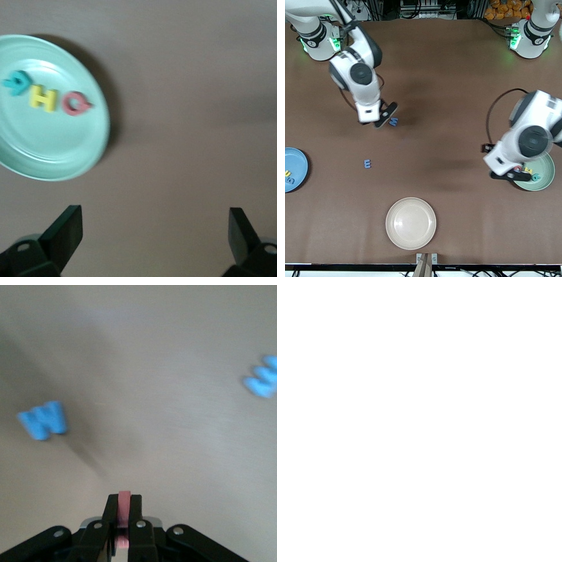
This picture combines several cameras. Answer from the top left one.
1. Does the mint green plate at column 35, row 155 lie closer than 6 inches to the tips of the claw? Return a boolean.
False
